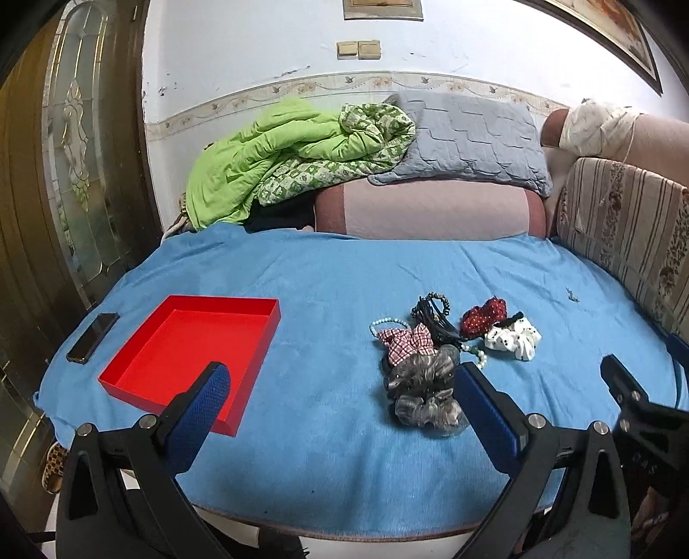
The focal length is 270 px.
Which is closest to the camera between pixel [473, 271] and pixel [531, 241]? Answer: pixel [473, 271]
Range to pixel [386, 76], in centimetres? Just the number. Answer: 77.2
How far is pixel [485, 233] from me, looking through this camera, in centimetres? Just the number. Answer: 74.0
